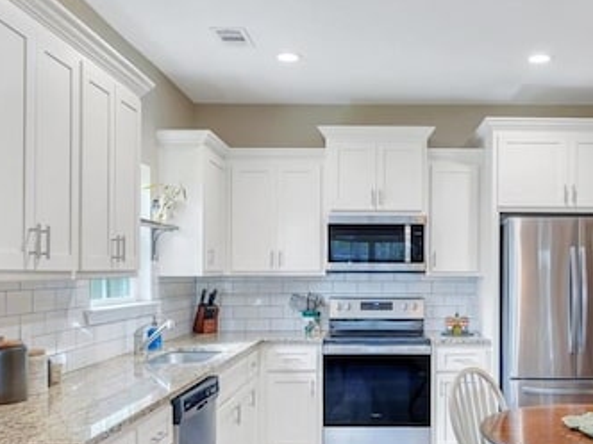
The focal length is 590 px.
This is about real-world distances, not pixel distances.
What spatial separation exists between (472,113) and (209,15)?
2392mm

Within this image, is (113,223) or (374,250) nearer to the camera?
(113,223)

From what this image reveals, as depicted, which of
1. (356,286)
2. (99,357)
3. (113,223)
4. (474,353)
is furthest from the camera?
(356,286)

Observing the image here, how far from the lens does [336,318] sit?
15.2ft

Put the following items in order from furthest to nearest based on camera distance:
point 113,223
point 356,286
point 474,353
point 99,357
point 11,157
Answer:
1. point 356,286
2. point 474,353
3. point 99,357
4. point 113,223
5. point 11,157

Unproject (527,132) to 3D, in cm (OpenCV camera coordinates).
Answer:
(166, -64, 413)

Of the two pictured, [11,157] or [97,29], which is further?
[97,29]

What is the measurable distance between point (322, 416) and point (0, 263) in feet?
9.04

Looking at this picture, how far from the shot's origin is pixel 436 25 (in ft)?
10.8

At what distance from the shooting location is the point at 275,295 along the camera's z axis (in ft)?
16.0

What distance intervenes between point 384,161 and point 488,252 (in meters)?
1.02

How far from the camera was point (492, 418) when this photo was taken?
258cm

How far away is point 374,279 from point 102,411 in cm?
289

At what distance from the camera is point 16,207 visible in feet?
6.85

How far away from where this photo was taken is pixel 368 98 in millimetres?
4755

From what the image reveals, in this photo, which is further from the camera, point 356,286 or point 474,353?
point 356,286

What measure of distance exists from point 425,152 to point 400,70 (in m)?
0.67

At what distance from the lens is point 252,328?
4.87 metres

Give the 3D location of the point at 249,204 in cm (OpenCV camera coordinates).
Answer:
(-35, -13, 470)

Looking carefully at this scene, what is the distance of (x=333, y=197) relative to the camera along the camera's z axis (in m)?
4.44

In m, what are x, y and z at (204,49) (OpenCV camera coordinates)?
(-0.54, -1.05, 3.88)

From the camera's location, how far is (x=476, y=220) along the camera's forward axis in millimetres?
4437

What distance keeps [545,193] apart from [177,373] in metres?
2.80
